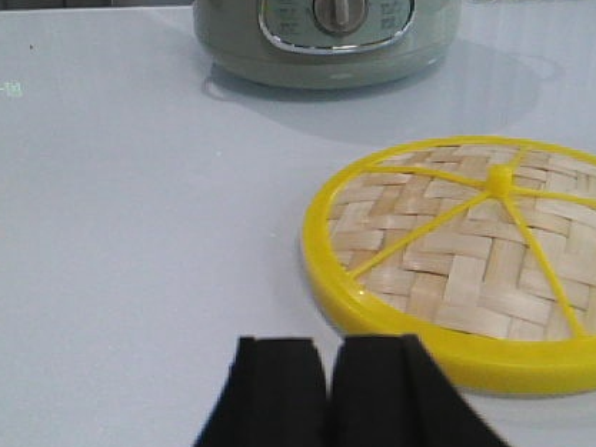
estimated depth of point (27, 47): 73.5 cm
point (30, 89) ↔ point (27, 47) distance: 12.0 cm
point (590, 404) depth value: 31.2 cm
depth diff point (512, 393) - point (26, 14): -50.8 cm
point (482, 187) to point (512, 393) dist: 12.2 cm
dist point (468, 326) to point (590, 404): 6.2 cm
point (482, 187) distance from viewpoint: 39.1 cm
